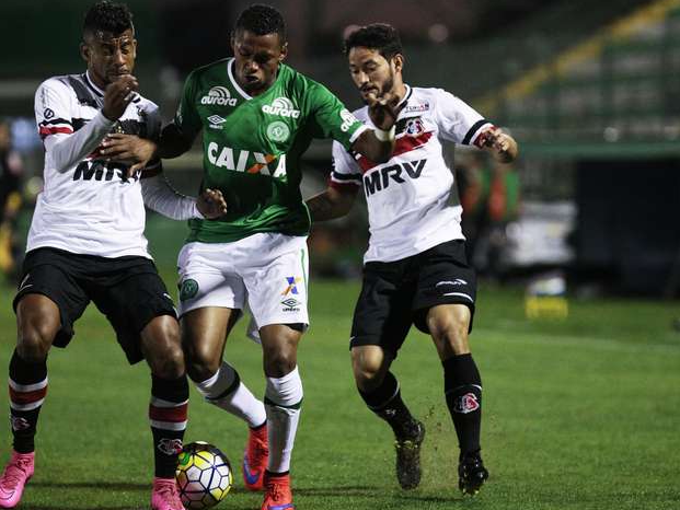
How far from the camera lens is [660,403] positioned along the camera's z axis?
63.1 feet

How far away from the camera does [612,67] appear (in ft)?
155

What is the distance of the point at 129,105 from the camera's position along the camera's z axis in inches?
509

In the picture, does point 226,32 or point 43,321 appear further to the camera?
point 226,32

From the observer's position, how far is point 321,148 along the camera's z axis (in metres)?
46.4

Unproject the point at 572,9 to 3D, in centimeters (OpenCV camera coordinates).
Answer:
(483, -512, 5714)

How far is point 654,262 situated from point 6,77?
30.1 metres

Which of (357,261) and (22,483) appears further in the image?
(357,261)

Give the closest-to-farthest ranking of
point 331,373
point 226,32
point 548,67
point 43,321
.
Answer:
point 43,321 → point 331,373 → point 548,67 → point 226,32

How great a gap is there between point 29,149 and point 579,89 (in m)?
18.6

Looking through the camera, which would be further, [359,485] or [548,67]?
[548,67]

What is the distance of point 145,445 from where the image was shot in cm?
1619

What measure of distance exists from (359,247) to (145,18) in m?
23.9

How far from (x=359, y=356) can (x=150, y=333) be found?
1427mm

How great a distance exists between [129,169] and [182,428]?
124cm

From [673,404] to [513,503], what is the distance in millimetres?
6529

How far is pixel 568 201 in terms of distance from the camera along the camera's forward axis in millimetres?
39029

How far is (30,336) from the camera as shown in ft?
39.6

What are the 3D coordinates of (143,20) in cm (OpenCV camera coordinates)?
(-464, -556, 6491)

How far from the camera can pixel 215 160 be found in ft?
42.6

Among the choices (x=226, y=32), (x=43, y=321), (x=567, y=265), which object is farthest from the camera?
(x=226, y=32)

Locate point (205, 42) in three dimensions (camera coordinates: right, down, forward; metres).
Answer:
(-3.51, -5.54, 71.36)

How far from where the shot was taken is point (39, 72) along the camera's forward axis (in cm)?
6351
